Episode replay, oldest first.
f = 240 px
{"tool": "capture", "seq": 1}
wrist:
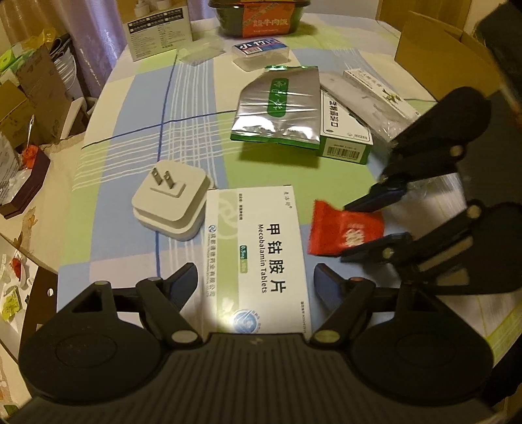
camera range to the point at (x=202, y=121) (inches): 11.0
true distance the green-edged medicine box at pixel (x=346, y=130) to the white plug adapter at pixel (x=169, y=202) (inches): 7.1
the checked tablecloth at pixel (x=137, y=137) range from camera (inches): 10.6
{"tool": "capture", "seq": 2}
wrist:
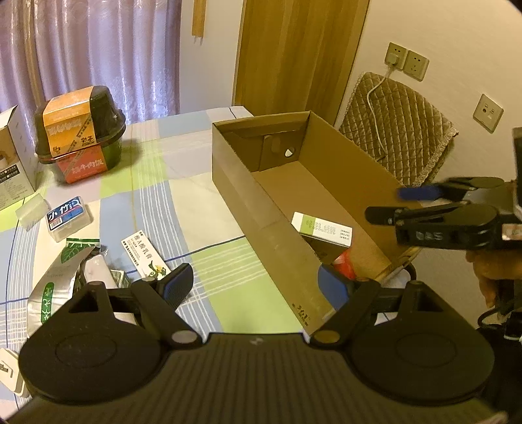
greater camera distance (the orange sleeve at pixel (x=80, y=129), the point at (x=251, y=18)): point at (x=251, y=18)
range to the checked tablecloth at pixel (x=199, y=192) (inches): 17.6
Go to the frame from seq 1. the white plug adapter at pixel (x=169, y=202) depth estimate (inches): 7.4
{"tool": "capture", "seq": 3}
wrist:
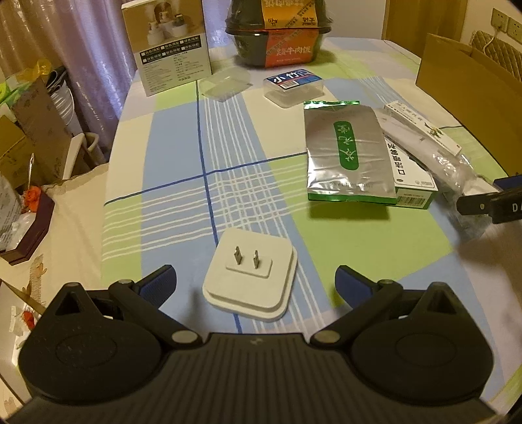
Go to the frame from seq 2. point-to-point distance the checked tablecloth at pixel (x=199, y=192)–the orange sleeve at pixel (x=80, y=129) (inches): 10.4
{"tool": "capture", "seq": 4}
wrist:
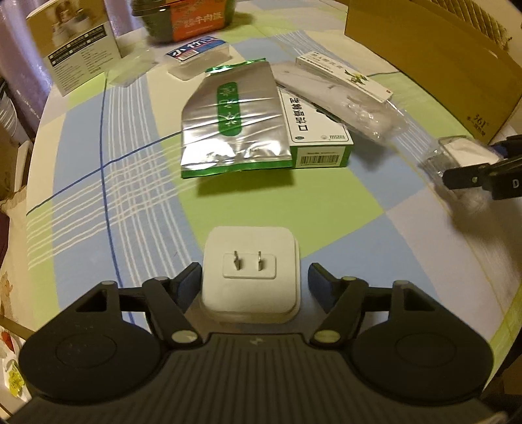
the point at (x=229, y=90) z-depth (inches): 7.6
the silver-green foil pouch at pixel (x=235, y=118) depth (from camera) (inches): 7.2
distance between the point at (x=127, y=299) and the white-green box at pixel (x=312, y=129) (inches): 7.1
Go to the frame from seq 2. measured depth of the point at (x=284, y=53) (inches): 25.8
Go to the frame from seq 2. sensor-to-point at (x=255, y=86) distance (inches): 27.7
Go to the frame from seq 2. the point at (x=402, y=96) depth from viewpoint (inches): 25.0
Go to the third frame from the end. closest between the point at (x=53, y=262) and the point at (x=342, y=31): point at (x=53, y=262)
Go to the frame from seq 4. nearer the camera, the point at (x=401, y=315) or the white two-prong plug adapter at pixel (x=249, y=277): point at (x=401, y=315)
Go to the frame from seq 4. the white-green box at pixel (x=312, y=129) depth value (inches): 7.6
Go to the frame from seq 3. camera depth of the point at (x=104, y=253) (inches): 8.3
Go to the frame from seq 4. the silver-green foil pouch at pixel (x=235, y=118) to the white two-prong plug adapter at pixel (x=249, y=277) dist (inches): 4.8
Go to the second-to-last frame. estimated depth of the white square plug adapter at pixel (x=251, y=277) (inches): 6.4
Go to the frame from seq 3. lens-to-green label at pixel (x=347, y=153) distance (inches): 8.2
